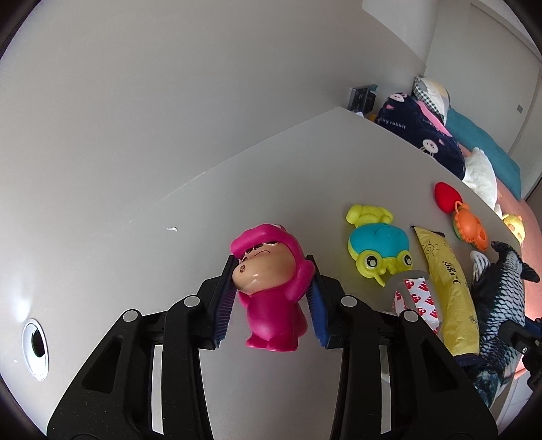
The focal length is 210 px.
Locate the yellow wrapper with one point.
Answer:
(447, 287)

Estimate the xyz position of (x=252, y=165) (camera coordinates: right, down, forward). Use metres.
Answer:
(-0.021, -0.053, 0.218)

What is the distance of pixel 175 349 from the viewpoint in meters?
0.050

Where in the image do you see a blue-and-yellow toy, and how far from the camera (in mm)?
(376, 247), 135 mm

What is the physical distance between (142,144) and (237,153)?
115 mm

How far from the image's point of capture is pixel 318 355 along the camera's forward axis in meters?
0.110

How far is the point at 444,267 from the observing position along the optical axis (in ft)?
0.414

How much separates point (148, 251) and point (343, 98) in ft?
1.342

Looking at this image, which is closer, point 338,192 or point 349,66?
point 338,192

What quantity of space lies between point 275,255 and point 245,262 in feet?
0.045

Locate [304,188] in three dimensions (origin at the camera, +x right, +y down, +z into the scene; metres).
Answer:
(0.032, -0.026, 0.202)

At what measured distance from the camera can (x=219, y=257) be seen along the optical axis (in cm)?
15.0

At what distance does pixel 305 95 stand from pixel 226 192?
0.604ft

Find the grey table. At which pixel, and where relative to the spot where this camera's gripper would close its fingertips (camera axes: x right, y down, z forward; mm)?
[271,182], offset (0, -67, 73)

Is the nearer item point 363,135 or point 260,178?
point 260,178

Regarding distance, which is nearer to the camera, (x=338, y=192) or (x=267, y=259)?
(x=267, y=259)

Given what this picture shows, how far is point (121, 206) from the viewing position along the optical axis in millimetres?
146

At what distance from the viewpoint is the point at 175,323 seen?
0.062 m

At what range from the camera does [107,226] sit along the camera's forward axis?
14.2 cm

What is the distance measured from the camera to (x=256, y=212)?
179 millimetres
